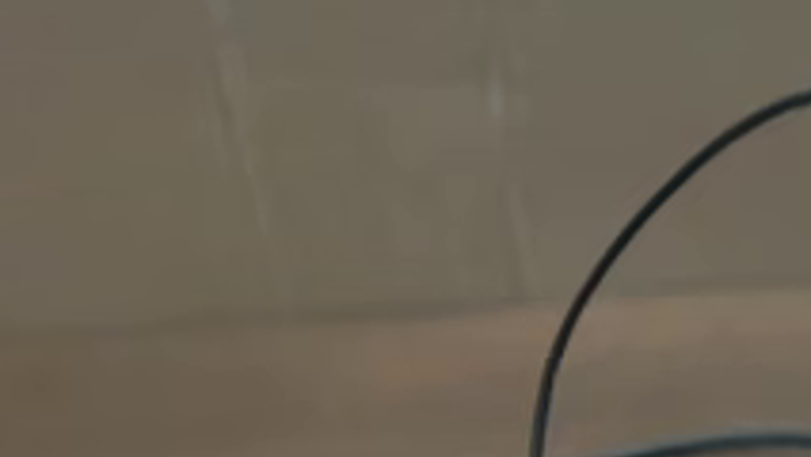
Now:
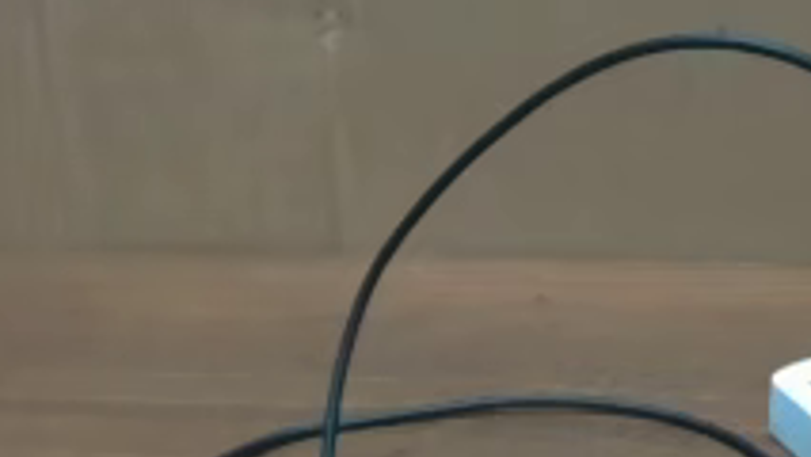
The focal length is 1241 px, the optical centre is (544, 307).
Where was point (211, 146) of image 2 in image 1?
[394, 216]
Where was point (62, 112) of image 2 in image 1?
[256, 199]
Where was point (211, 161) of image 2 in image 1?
[396, 230]
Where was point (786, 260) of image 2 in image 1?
out of view
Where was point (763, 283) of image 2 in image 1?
out of view
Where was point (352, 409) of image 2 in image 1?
out of view
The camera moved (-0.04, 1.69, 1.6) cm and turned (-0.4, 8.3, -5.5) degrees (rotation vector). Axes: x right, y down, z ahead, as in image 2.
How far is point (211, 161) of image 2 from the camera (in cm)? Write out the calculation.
Match in image 1: (396, 230)
Lens distortion: small
With the camera's turn undone = (396, 230) rotated by (0.4, -8.3, 5.5) degrees = (218, 196)
Parallax in y = 196 − 161 = 35 px
Pixels from centre = 196 − 307 = -111 px
Depth = (focal length × move down − pixels from centre × move ahead) ÷ parallax = (1241 × 1.69 − (-111) × 1.6) ÷ 35 = (2097.29 − (-177.6)) ÷ 35 = 2274.89 ÷ 35 = 65.0 cm
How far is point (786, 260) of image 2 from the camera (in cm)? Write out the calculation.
Match in image 1: out of view, so can't triangulate
Depth by eye ≈ 62.6 cm
